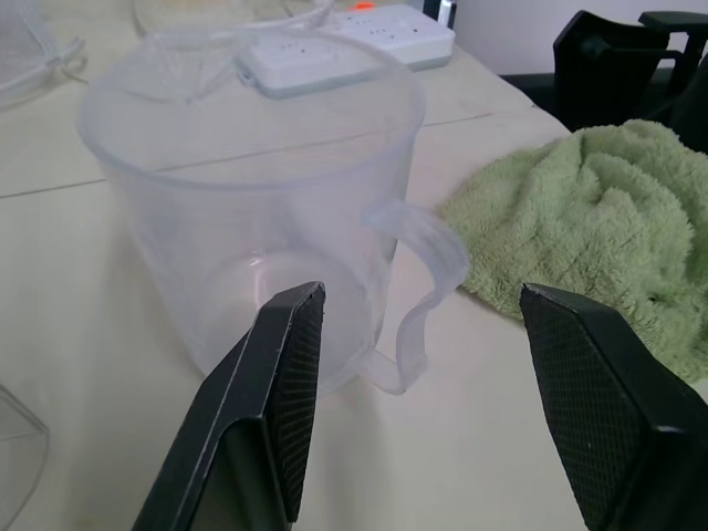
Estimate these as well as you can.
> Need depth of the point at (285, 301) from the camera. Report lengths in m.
It's about 0.078 m away.
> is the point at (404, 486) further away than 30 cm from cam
nope
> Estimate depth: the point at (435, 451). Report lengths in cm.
About 16.1 cm.
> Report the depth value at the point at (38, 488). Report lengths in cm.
It's about 14.2 cm away.
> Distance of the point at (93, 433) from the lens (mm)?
Approximately 155 mm.
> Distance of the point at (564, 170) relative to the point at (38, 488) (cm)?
Roughly 26.5 cm in a straight line.
